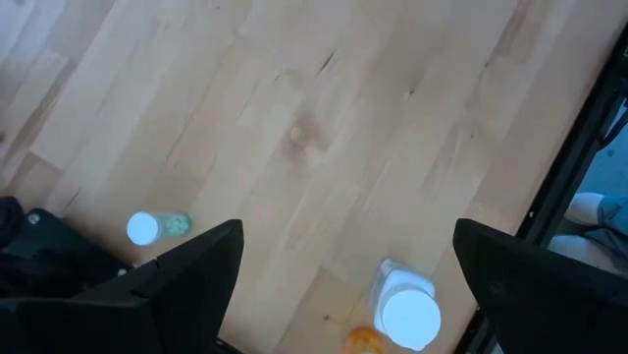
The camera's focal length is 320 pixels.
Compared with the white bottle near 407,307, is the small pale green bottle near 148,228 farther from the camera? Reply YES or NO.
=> YES
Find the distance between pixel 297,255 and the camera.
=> 30.6 cm
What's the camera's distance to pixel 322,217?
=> 30.7 cm
